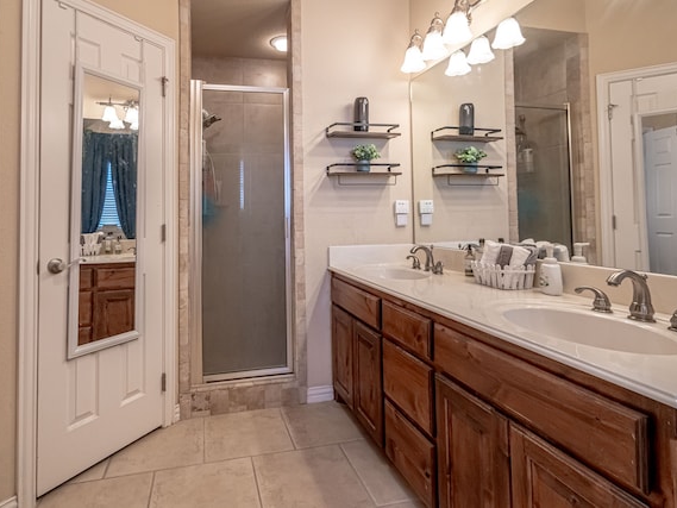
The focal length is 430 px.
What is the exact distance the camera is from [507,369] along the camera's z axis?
109 centimetres

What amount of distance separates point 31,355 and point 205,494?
0.90 m

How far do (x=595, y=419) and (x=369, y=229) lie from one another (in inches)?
82.3

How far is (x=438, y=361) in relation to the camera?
4.71 ft

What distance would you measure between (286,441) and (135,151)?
167cm

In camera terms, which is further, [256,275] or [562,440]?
[256,275]

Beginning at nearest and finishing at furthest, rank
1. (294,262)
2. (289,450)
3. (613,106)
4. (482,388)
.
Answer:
(482,388), (613,106), (289,450), (294,262)

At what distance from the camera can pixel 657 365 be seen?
816mm

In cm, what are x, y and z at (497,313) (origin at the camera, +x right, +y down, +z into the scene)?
(49, 18, 132)

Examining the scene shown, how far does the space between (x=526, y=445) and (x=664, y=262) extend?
0.75 m

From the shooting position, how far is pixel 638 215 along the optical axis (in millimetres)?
1380

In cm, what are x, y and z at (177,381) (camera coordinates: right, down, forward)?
(-91, 72, 248)

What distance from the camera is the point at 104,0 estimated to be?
6.84 ft

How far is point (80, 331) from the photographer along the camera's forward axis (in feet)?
6.51

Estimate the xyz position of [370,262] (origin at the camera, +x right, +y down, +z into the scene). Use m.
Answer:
(0.21, 0.05, 2.80)

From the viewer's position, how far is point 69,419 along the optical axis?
76.4 inches

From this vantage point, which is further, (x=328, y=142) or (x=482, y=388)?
(x=328, y=142)

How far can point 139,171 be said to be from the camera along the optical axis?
2.25 m

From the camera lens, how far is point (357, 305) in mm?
2221

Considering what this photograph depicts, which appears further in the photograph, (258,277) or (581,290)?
(258,277)

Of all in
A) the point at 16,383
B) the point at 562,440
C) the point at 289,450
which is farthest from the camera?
the point at 289,450

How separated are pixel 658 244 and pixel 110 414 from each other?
238cm

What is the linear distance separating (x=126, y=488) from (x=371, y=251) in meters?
1.78
